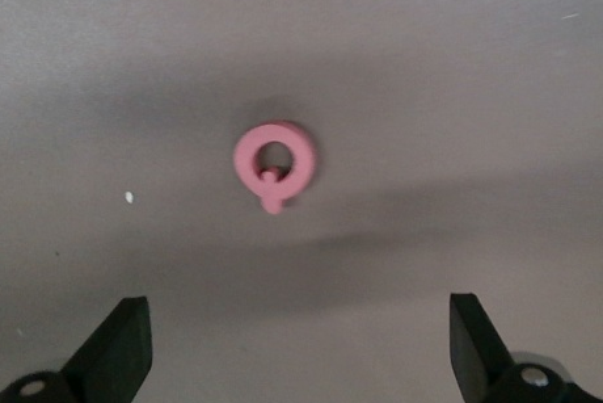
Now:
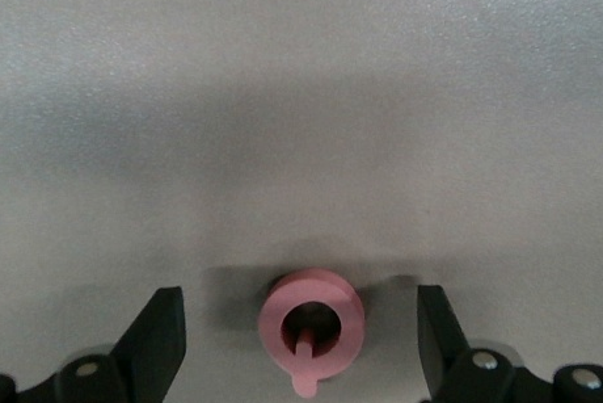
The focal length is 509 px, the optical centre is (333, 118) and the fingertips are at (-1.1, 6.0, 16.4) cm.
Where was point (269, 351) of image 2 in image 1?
[243, 179]
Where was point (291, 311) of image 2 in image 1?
[259, 153]
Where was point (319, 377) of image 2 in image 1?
[282, 197]
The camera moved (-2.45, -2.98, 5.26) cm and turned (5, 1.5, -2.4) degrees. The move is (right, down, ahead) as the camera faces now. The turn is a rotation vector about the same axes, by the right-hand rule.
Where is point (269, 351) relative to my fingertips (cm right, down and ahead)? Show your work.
In image 1: (243, 179)
Lens distortion: small
Corrected for the turn = (243, 179) rotated by (-5, -1.5, 2.4) degrees = (224, 221)
Disparity in y = 221 - 351 = -130 px
Pixels from centre = 221 - 118 = 103 px
Depth = (focal length * move down - pixels from centre * move ahead) / disparity = (509 * (-2.98) - 103 * 5.26) / (-130) = (-1516.82 - 541.78) / (-130) = -2058.6 / (-130) = 15.8 cm
Right of the camera = (x - centre x) * depth / focal length = (269 - 333) * 15.8 / 509 = -2.0 cm
Down from the camera = (y - centre y) * depth / focal length = (351 - 118) * 15.8 / 509 = 7.2 cm
Offset = (right, down, depth) - fingertips = (-2.0, 7.2, 15.8) - (-1.1, 6.0, 16.4) = (-0.9, 1.2, -0.6) cm
If I closed now, would that point be between the fingertips? maybe
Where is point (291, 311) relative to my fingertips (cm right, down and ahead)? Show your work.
In image 1: (259, 153)
Lens distortion: small
Corrected for the turn = (259, 153) rotated by (-5, -1.5, 2.4) degrees = (242, 195)
Disparity in y = 195 - 311 = -116 px
Pixels from centre = 195 - 118 = 77 px
Depth = (focal length * move down - pixels from centre * move ahead) / disparity = (509 * (-2.98) - 77 * 5.26) / (-116) = (-1516.82 - 405.02) / (-116) = -1921.84 / (-116) = 16.6 cm
Right of the camera = (x - centre x) * depth / focal length = (291 - 333) * 16.6 / 509 = -1.4 cm
Down from the camera = (y - centre y) * depth / focal length = (311 - 118) * 16.6 / 509 = 6.3 cm
Offset = (right, down, depth) - fingertips = (-1.4, 6.3, 16.6) - (-1.1, 6.0, 16.4) = (-0.3, 0.3, 0.2) cm
If I closed now, would that point be between the fingertips? yes
